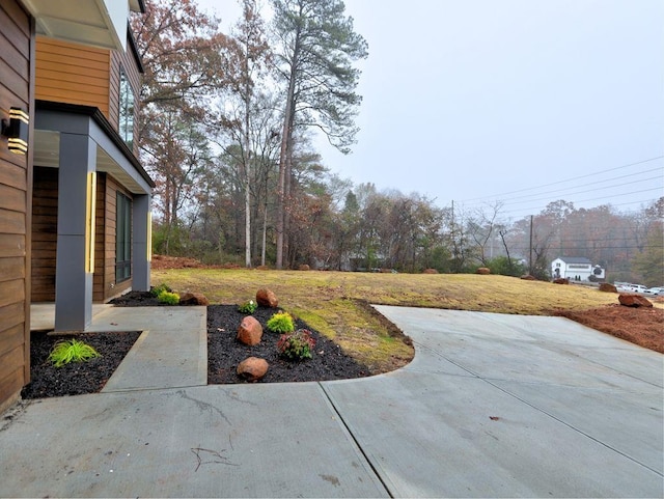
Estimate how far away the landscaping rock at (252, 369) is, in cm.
301.4
